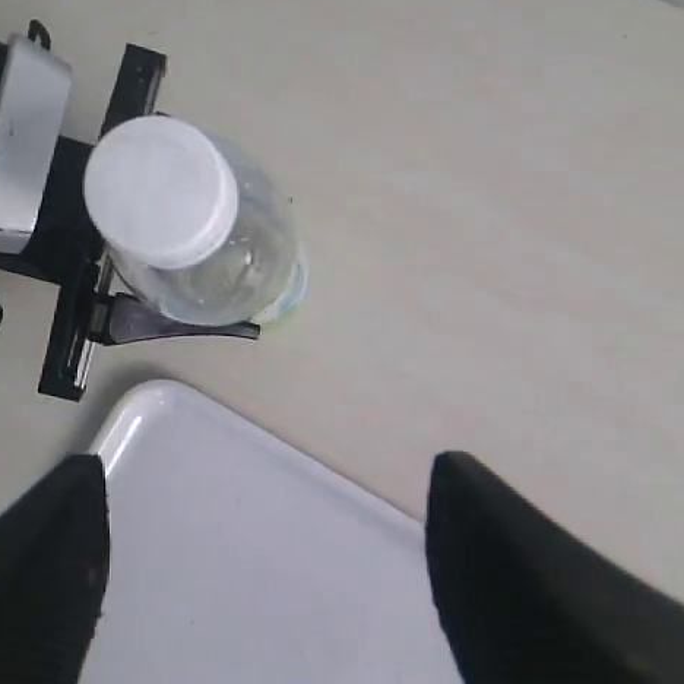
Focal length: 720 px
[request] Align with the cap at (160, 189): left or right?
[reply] Pretty sure it's left.
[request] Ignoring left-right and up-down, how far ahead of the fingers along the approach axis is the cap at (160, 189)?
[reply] It's 8.0cm.
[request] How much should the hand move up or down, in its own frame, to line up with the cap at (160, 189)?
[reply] Shift 3.7cm up.
